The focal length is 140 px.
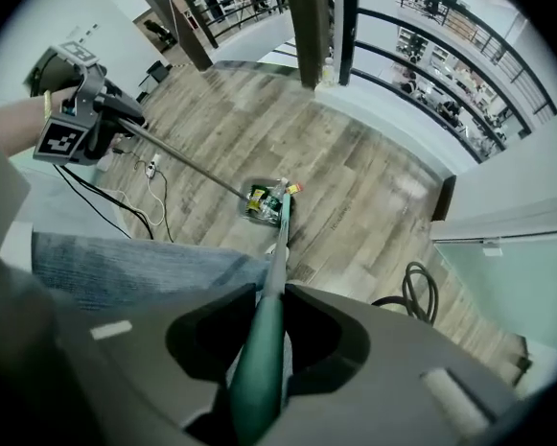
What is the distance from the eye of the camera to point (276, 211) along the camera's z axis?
0.76 meters

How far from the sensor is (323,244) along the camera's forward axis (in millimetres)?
737

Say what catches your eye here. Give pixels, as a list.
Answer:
- green broom handle (269, 291)

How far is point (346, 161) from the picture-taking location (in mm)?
752

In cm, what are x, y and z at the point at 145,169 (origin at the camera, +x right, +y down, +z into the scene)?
(-132.9, -52.5, 107.5)

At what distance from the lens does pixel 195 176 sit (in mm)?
926

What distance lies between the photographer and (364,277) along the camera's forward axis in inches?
26.88

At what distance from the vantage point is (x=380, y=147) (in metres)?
0.72

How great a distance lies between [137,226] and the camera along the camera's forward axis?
1.02m

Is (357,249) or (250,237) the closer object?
(357,249)

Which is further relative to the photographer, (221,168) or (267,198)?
(221,168)

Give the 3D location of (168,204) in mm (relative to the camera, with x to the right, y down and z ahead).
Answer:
(-853, -134, 952)

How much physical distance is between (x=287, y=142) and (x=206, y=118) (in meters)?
0.78

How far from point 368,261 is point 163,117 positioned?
2.29m

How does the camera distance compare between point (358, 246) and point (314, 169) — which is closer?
point (358, 246)

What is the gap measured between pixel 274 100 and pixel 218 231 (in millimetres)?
1024

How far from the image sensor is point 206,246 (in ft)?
2.80

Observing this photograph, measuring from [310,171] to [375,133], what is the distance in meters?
0.51
